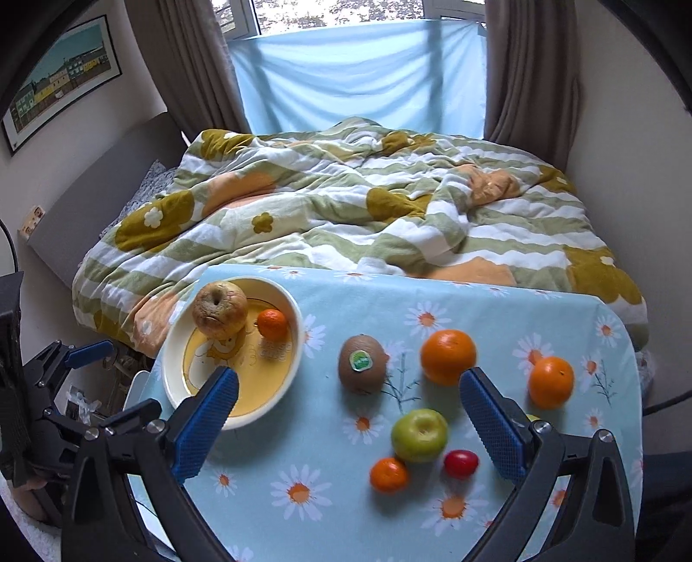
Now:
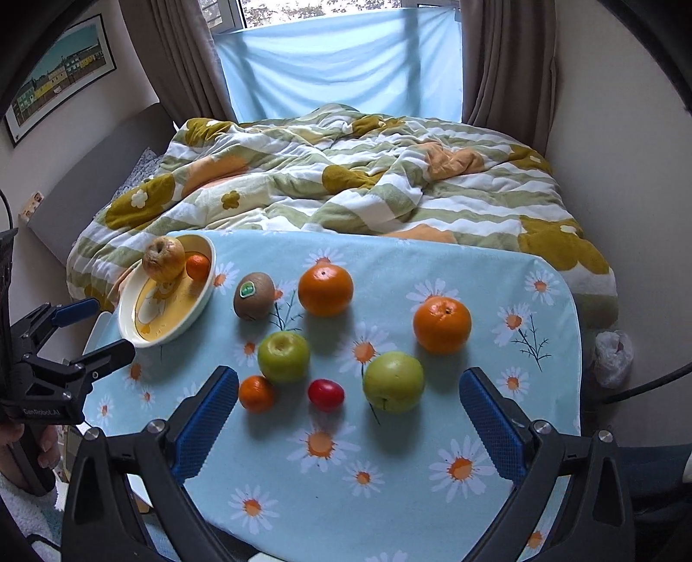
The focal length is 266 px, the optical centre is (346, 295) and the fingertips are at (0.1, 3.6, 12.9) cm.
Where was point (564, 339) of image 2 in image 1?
[626, 379]
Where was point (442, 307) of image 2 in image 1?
[556, 369]
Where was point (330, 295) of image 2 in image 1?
[458, 366]
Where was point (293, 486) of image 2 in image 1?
[428, 549]
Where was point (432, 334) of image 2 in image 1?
[548, 395]
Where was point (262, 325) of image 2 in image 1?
[373, 396]
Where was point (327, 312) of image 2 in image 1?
[453, 381]
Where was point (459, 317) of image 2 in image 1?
[568, 377]
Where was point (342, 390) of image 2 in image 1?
[477, 457]
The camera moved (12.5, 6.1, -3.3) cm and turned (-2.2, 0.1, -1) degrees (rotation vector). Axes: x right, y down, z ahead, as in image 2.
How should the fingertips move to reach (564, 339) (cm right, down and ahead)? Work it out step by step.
In image 1: (626, 379)
Lens distortion: too large to triangulate
Depth ≈ 22.4 cm
Right of the camera ≈ 24.9 cm
Down from the camera ≈ 5.0 cm
Offset = (right, down, depth) − fingertips = (24.9, 5.0, 22.4) − (0.1, 3.6, 12.9) = (24.8, 1.4, 9.5) cm
Between the fingers? no
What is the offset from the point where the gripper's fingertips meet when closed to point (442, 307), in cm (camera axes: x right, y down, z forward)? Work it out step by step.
In image 1: (556, 369)
Lens distortion: too large to triangulate
Depth ≈ 23.6 cm
Right of the camera ≈ 9.0 cm
Down from the camera ≈ 1.1 cm
Offset = (right, down, depth) − fingertips = (9.0, 1.1, 23.6) − (0.1, 3.6, 12.9) = (8.9, -2.5, 10.7) cm
Between the fingers? no
